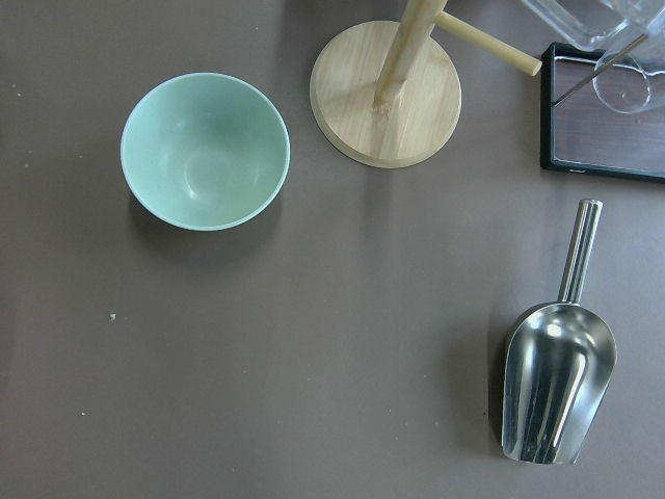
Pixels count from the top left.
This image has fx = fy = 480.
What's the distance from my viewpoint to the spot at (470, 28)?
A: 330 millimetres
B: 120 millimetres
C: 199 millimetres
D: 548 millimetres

A

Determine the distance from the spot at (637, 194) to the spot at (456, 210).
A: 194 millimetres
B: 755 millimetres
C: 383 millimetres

A

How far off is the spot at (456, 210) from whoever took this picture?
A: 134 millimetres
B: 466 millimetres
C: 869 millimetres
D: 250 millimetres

B

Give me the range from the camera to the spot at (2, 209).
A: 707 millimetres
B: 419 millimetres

B

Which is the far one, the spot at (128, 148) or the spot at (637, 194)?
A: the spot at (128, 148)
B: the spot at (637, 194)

B

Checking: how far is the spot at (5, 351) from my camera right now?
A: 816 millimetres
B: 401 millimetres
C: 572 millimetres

B

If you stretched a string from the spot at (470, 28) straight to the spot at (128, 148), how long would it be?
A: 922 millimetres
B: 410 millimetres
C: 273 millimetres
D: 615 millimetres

C

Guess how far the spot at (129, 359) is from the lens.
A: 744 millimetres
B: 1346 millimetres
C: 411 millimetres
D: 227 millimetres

C

